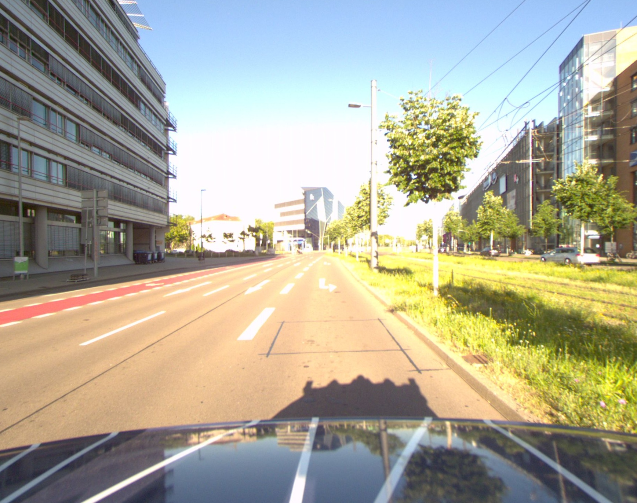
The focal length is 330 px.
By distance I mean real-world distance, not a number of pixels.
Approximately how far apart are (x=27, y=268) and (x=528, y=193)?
69.1 m

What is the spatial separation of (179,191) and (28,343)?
42683 millimetres

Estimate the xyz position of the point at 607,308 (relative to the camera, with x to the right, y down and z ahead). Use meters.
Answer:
(8.16, 1.60, 9.50)

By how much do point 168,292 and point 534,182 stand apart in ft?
216

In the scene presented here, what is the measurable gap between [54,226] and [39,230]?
6.89 feet

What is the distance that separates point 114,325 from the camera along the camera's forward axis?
25.6ft

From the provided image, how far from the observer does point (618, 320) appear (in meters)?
8.04

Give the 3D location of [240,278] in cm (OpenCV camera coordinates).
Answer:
(-442, 153, 1878)

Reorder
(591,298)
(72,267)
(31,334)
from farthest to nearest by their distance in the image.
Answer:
1. (72,267)
2. (591,298)
3. (31,334)

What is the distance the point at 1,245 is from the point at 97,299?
11058 millimetres

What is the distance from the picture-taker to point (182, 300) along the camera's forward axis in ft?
37.6

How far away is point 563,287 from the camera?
13.8 m

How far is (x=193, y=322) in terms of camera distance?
7.89m

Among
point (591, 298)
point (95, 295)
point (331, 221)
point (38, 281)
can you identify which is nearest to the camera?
point (591, 298)

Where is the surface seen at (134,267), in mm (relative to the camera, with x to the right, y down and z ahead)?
(-15924, 1407, 28691)

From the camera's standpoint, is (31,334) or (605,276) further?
(605,276)

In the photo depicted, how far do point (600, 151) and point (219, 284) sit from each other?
5706 cm

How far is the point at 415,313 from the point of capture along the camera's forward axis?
7008 mm

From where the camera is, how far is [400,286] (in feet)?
38.5

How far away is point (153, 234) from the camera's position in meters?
38.3

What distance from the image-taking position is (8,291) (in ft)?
47.2

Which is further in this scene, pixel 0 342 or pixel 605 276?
pixel 605 276

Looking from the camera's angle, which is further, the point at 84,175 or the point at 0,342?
the point at 84,175
